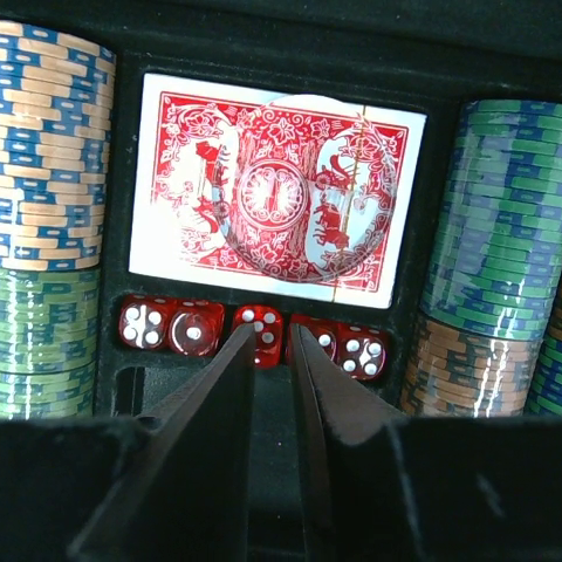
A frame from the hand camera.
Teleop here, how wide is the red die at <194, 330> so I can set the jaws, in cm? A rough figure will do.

2 cm

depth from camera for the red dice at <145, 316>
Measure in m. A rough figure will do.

0.16 m

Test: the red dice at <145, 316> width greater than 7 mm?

Yes

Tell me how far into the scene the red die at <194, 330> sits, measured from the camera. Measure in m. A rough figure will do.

0.16 m

